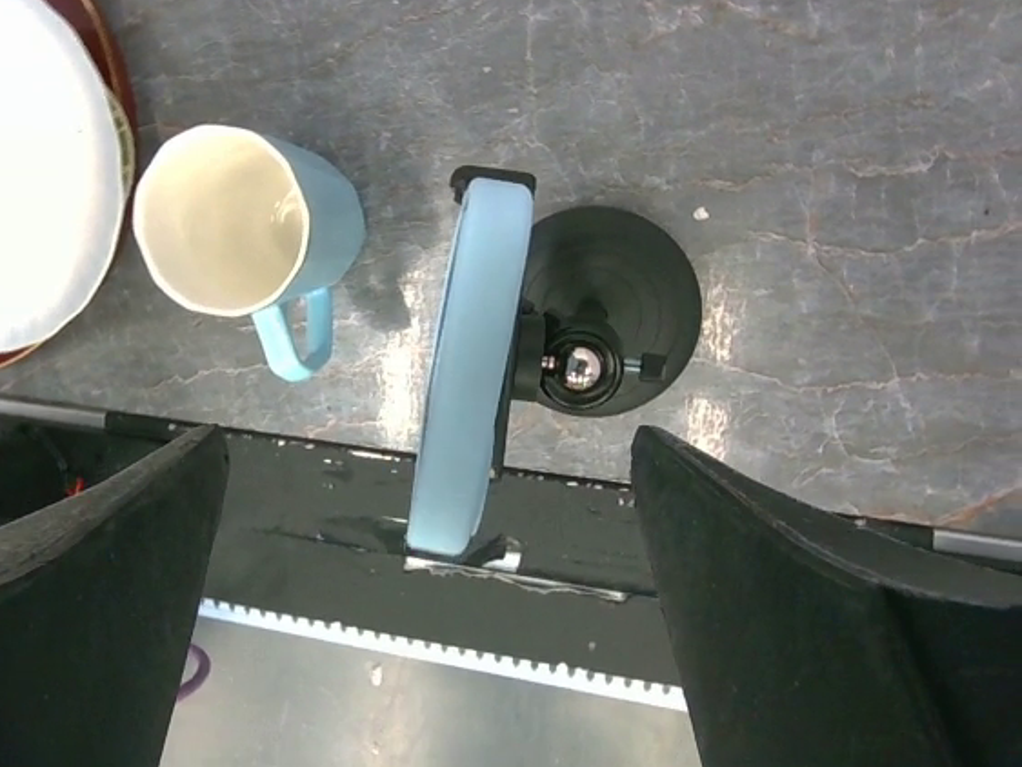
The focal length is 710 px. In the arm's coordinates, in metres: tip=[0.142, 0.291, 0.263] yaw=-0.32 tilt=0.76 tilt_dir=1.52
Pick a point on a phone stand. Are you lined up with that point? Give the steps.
Phone stand: at (631, 289)
Going straight down, the gripper lands at: (440, 430)
Error right in the image ≈ 0.047 m
Error up in the image ≈ 0.019 m
Image right, in the arm's axes = (cos(yaw), sin(yaw)) = (cos(-0.32), sin(-0.32)) = (0.949, -0.315)
Image up, in the arm's axes = (-sin(yaw), cos(yaw)) = (0.315, 0.949)
Move = error right × image right + error up × image up = 0.047 × (0.949, -0.315) + 0.019 × (0.315, 0.949) = (0.051, 0.003) m
Target = tip + move = (0.142, 0.291) + (0.051, 0.003) = (0.193, 0.294) m
Length of the move = √(0.051² + 0.003²) = 0.051 m
Lined up (within 0.02 m)? 0.051 ≥ 0.02, so no
